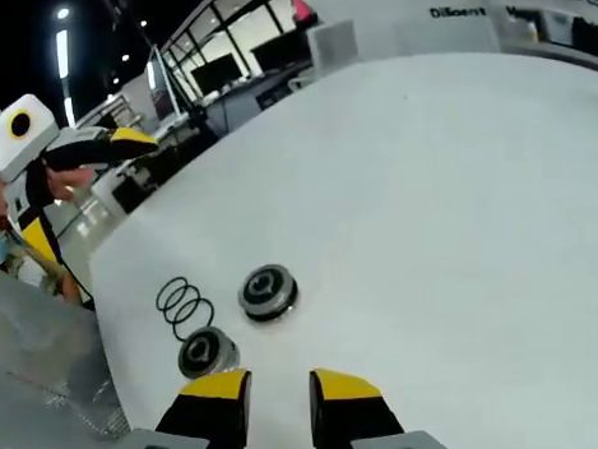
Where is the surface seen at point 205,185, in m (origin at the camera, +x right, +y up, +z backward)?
(-0.164, 0.071, -0.456)

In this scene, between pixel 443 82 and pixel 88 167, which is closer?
pixel 88 167

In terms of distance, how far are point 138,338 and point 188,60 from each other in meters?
5.506

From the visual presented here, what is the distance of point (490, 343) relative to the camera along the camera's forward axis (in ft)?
0.355

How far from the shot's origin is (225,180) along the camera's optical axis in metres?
0.432

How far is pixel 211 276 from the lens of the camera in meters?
0.246

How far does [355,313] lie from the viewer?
6.35 inches

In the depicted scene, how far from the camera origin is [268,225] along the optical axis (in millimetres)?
276

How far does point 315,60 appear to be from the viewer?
1.480 metres

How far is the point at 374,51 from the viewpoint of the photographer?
192.3cm

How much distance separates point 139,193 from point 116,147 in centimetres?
396.0

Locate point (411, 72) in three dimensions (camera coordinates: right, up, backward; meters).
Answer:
(0.308, 0.413, -0.599)

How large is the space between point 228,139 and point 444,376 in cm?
69.3

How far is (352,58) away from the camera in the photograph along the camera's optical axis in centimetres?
161.8

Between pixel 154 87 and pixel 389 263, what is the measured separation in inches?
35.40

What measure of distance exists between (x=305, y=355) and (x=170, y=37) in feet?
18.418

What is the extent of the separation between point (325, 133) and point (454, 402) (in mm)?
405

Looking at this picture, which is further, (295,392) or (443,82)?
(443,82)

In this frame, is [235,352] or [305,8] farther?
[305,8]

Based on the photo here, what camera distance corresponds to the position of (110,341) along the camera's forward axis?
0.225 m

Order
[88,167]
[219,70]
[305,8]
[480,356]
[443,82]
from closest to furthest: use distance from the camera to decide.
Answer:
[480,356]
[88,167]
[443,82]
[305,8]
[219,70]

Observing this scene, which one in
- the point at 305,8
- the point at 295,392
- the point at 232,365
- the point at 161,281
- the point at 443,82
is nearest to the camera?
the point at 295,392

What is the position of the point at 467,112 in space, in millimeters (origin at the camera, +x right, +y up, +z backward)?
(247, 165, -313)
